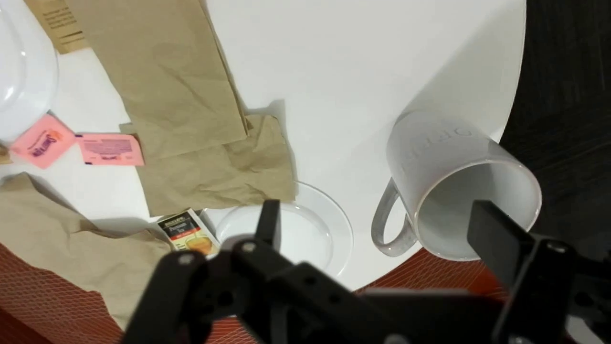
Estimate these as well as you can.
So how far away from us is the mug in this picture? 26.3 cm
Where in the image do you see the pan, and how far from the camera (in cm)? This image doesn't seem to have a pan in it.
